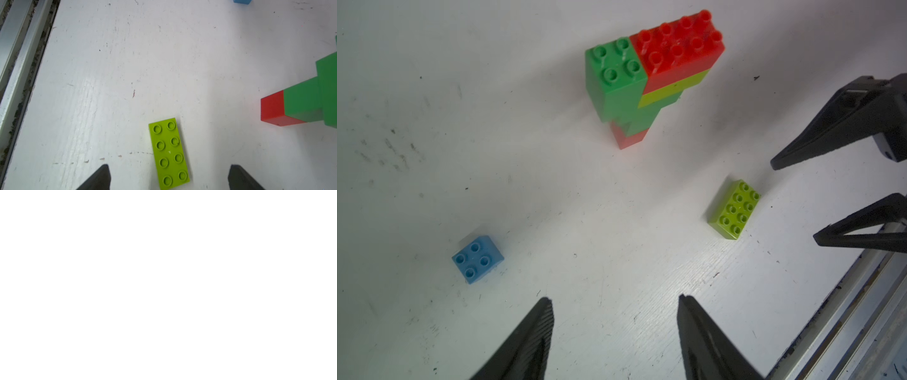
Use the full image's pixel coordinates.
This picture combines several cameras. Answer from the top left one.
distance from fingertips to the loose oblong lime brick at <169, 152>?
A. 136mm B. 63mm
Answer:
B.
